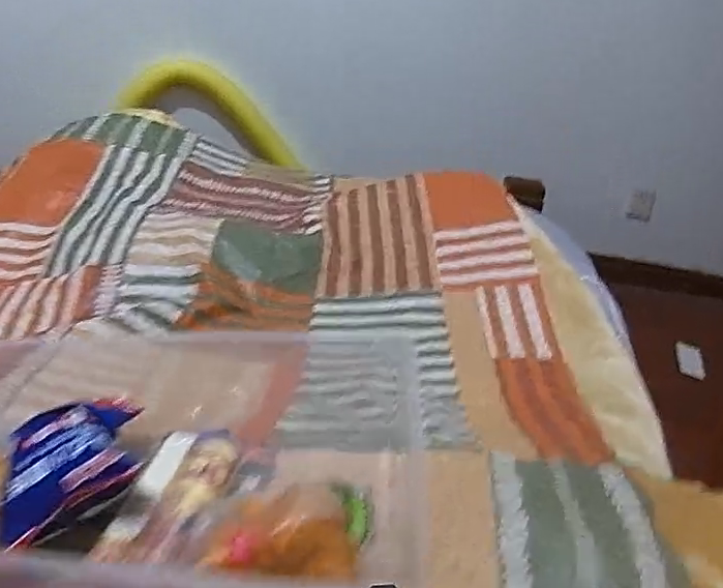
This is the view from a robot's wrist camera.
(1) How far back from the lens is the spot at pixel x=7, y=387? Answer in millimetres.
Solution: 330 millimetres.
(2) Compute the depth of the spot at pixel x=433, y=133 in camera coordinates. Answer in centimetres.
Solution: 164.6 centimetres.
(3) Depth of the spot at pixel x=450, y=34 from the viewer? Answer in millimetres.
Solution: 1507 millimetres.
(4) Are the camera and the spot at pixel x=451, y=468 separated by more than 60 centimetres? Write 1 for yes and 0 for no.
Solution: 0
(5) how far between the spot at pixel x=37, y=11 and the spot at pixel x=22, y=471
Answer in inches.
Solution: 59.2 inches.
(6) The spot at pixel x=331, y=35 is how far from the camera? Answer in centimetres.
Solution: 149.4 centimetres.
